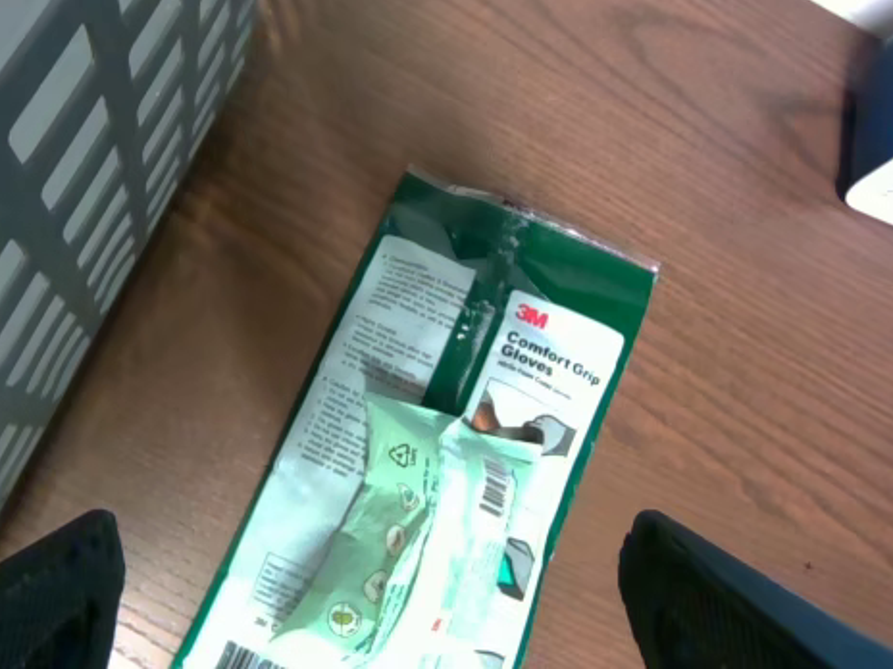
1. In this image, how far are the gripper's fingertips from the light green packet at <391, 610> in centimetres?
~15.4 centimeters
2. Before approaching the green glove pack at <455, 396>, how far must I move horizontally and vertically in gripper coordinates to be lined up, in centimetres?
4.0 centimeters right, 8.4 centimeters down
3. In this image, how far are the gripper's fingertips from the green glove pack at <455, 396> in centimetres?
~19.6 centimeters
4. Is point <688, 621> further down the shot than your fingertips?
yes
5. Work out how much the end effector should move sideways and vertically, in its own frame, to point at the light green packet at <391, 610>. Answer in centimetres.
0.9 centimeters right, 12.5 centimeters down
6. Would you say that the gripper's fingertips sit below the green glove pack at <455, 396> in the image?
yes
